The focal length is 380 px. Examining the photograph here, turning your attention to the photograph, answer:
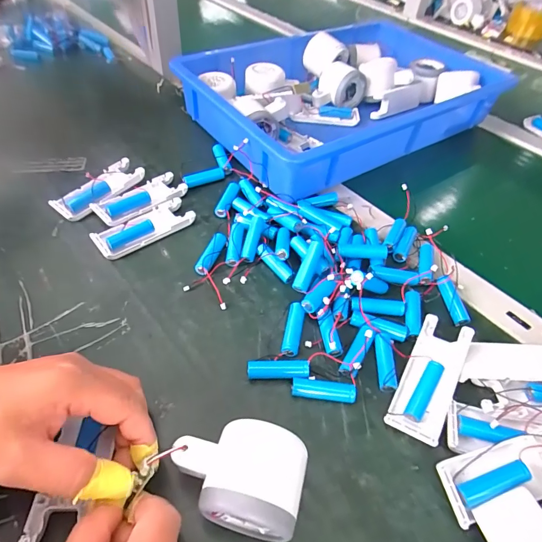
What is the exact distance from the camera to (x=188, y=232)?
0.422 metres

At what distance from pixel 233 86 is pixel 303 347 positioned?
1.216ft

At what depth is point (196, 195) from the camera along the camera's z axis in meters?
0.459

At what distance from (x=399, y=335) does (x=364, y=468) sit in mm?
117

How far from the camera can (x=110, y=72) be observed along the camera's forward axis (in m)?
0.673

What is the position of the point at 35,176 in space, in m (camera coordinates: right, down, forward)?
(-0.287, -0.115, 0.466)

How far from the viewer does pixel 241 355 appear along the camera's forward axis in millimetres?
331

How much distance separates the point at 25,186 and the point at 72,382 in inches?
13.58

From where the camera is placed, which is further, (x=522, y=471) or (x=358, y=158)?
(x=358, y=158)

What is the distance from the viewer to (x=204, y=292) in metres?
0.371

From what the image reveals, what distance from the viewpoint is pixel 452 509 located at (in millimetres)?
260

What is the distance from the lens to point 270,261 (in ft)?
1.250

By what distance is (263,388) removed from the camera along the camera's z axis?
314 mm

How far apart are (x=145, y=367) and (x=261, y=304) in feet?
0.384

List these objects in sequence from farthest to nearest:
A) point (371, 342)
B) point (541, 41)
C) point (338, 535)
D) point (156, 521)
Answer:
point (541, 41)
point (371, 342)
point (338, 535)
point (156, 521)

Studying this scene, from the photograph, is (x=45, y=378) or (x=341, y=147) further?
(x=341, y=147)

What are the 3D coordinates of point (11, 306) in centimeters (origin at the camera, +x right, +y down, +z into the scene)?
(-23.5, 3.2, 34.6)

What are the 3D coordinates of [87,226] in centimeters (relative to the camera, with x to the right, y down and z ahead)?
(-20.1, -4.9, 41.8)

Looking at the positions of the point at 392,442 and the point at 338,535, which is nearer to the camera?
the point at 338,535

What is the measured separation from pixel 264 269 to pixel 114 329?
15.5 cm

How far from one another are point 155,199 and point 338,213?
0.213 metres

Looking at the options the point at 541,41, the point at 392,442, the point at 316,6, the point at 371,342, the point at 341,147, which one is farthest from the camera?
the point at 316,6

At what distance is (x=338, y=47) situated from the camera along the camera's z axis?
588 mm
